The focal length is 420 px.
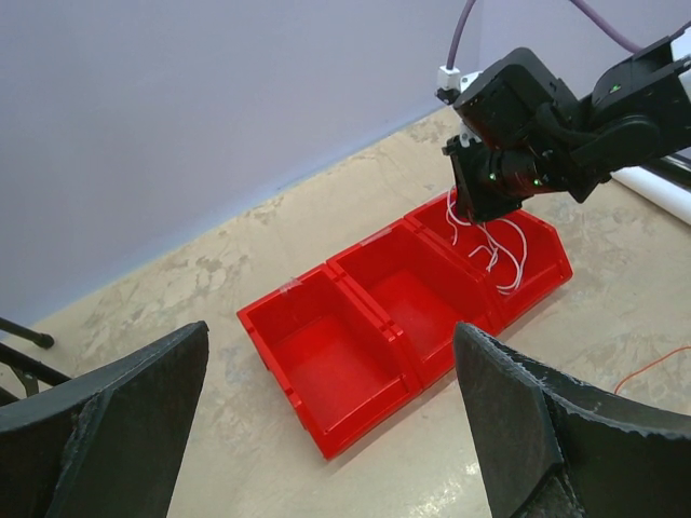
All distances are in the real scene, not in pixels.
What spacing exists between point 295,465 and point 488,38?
0.91 meters

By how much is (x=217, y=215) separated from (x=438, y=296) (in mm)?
412

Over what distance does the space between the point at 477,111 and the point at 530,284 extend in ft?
0.77

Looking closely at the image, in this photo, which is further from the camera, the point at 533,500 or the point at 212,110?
the point at 212,110

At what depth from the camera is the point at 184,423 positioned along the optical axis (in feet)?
0.41

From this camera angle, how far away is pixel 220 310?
0.58m

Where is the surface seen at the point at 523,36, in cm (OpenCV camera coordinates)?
(34.3, -45.4, 83.6)

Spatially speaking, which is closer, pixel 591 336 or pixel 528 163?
pixel 528 163

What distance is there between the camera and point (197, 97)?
0.63 m

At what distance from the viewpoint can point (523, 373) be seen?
0.311ft

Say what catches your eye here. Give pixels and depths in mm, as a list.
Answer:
- tray [367, 416]: 414 mm

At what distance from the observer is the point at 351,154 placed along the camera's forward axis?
818 millimetres

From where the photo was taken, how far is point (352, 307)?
0.46 metres

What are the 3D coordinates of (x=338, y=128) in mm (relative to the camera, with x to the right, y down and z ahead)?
(-27, -256, 807)

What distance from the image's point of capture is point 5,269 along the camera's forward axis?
1.923ft

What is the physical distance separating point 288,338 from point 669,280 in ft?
1.59

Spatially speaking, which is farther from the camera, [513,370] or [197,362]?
[197,362]

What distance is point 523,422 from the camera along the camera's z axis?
0.09 meters
